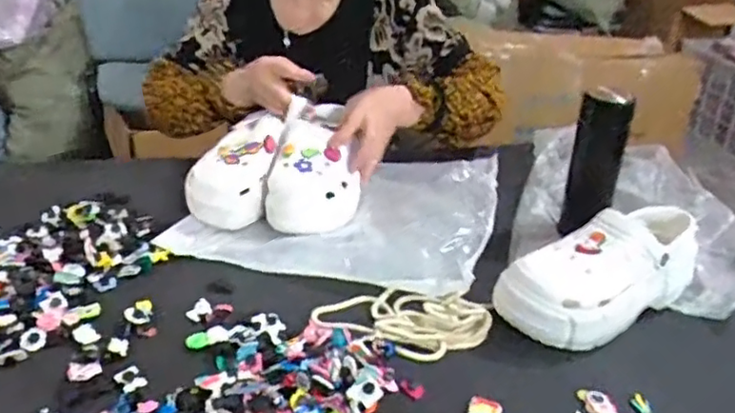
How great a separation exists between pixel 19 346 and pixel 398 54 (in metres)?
0.739

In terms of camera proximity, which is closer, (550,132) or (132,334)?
(132,334)

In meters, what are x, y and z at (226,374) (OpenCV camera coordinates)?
(-0.130, 0.155, 0.595)

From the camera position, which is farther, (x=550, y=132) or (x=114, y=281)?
(x=550, y=132)

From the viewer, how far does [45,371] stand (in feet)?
2.039

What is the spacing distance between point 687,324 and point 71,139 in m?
2.162

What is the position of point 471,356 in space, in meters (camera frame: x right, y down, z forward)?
(0.107, 0.154, 0.666)

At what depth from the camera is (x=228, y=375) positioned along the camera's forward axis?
0.613 metres

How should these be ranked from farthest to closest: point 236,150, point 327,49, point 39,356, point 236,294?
point 327,49 > point 236,150 > point 236,294 > point 39,356

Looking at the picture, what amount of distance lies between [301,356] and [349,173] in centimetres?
31.8

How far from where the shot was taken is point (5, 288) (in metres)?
0.697

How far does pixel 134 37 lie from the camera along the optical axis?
239.9 centimetres

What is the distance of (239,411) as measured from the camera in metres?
0.572

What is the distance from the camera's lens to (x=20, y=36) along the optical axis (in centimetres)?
250.3

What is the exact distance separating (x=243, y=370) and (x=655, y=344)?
45.7cm

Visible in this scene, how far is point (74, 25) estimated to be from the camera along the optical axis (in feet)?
8.161

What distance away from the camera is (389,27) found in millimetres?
1103

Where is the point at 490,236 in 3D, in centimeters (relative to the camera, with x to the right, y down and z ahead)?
(15.3, 3.7, 80.3)

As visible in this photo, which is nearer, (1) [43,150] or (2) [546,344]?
(2) [546,344]

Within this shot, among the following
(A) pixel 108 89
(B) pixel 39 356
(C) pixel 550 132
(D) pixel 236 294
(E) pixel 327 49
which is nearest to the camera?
(B) pixel 39 356

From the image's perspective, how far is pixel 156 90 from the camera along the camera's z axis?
3.557 ft

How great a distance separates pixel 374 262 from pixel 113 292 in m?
0.299

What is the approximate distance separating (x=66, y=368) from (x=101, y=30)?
2.109 m
